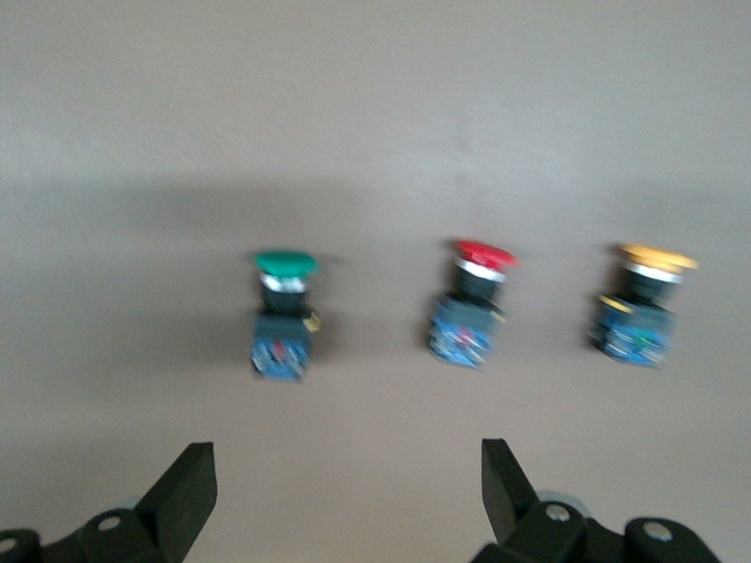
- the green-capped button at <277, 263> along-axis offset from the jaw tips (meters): 0.12
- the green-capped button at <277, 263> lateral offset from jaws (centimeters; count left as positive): 5
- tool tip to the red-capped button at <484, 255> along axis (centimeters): 12
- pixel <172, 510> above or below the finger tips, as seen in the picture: below
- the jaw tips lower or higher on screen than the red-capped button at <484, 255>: lower
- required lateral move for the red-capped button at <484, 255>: right
